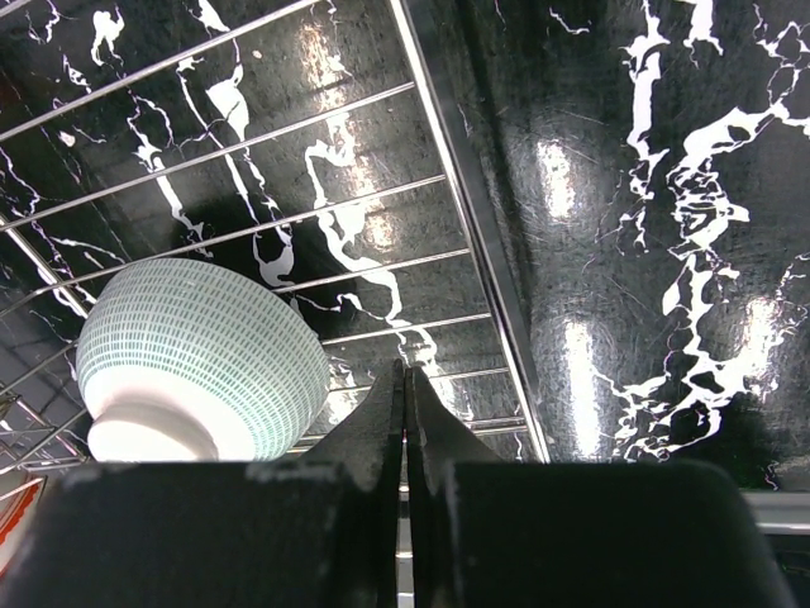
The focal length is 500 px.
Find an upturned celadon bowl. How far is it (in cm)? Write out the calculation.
Pixel: (190, 348)
Opposite edges: (76, 361), (325, 358)
Span in pixels = √((325 - 76)² + (361 - 358)²) = 249 px
Physical span ≈ 9.9 cm
Distance from the camera = focal length × physical span / span in pixels = 500 × 9.9 / 249 = 19.9 cm
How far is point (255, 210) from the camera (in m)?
0.214
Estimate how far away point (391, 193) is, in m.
0.198
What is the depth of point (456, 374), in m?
0.256
